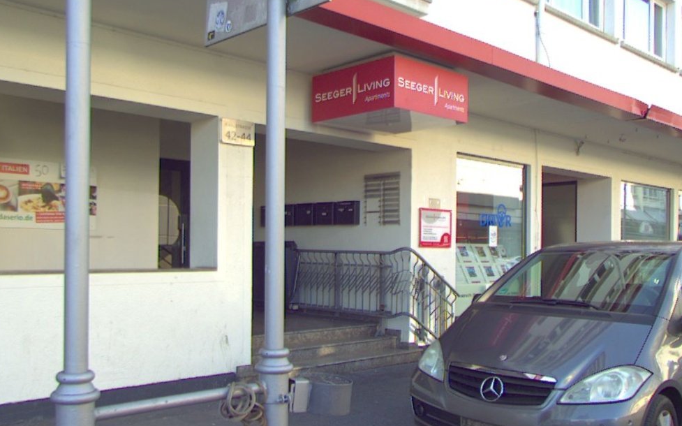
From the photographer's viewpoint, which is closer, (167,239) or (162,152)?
(167,239)

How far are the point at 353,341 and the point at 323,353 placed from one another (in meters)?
0.52

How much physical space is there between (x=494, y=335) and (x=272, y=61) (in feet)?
9.37

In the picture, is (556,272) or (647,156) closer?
(556,272)

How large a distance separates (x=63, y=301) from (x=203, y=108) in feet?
7.38

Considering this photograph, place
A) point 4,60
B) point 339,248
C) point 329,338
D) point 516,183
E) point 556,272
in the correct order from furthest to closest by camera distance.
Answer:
point 516,183 → point 339,248 → point 329,338 → point 556,272 → point 4,60

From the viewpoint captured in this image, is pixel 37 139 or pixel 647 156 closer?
pixel 37 139

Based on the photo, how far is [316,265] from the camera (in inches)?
401

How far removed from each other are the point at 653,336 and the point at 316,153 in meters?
6.65

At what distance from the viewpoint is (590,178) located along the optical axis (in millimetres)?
13727

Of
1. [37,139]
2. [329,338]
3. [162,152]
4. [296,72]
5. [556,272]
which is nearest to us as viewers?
[296,72]

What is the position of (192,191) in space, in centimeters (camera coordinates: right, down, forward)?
(-156, -22, 723)

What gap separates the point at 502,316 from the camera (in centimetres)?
512

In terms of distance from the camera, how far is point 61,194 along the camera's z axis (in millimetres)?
7828

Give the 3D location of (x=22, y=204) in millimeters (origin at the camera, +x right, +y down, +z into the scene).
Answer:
(-3527, -93, 7523)

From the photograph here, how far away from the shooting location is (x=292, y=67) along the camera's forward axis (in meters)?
2.86

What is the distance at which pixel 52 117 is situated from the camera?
307 inches

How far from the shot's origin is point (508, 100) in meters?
9.57

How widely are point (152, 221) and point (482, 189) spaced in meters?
9.13

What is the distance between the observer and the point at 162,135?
1057cm

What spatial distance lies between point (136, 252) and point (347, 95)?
350 inches

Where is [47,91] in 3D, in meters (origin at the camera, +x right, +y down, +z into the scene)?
(-2.58, -1.03, 6.02)

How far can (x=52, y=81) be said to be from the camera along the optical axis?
5.78 m
